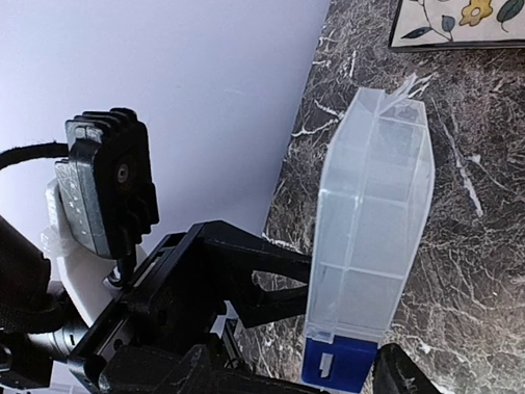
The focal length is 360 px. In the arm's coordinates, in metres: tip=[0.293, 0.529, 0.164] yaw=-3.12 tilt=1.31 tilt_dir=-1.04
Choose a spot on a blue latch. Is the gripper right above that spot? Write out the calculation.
Blue latch: pixel (339, 365)
Where the gripper would land: (314, 363)
Gap right in the picture ≈ 0.008 m
Gap up in the picture ≈ -0.001 m
Picture right, in the arm's axes = (cos(yaw), sin(yaw)) = (cos(-3.12), sin(-3.12)) = (-1.000, -0.022)
Picture up, in the arm's axes = (-sin(yaw), cos(yaw)) = (0.022, -1.000)
Move = gap right · picture right + gap up · picture up = 0.008 · (-1.000, -0.022) + (-0.001) · (0.022, -1.000) = (-0.008, 0.001) m
Goal = tip + move = (0.293, 0.529) + (-0.008, 0.001) = (0.285, 0.530) m
Distance to move = √((-0.008)² + 0.001²) = 0.008 m
Lined up (within 0.02 m)? 0.008 < 0.02, so yes
